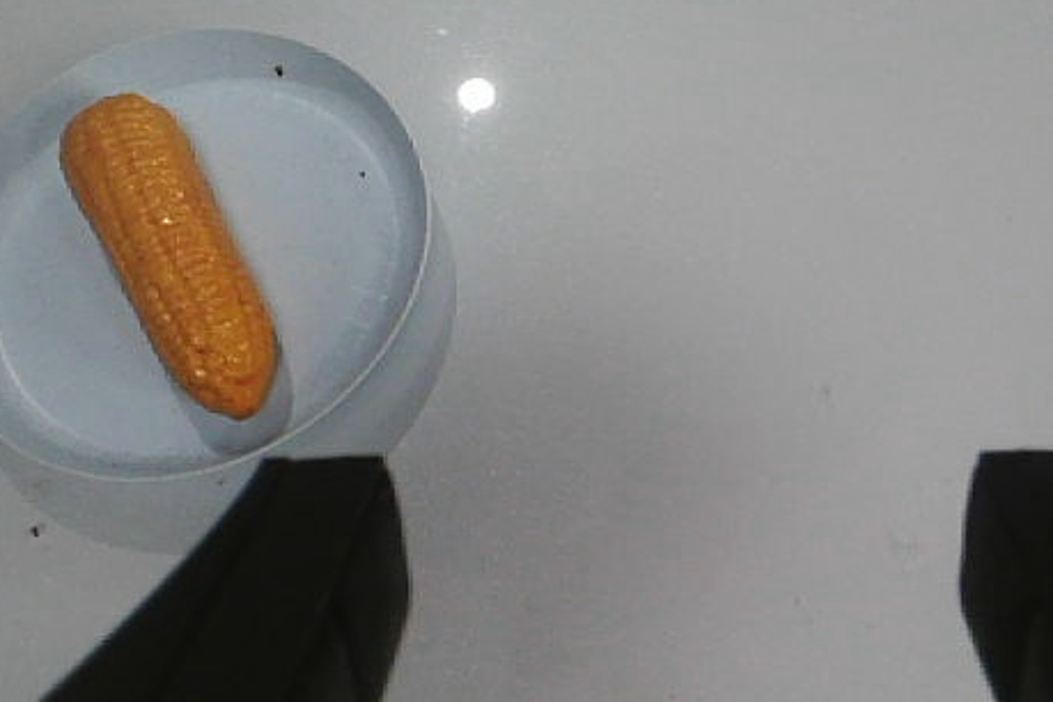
The overall length of the corn works out to 13.1 cm.
The camera depth at the corn is 41.0 cm.
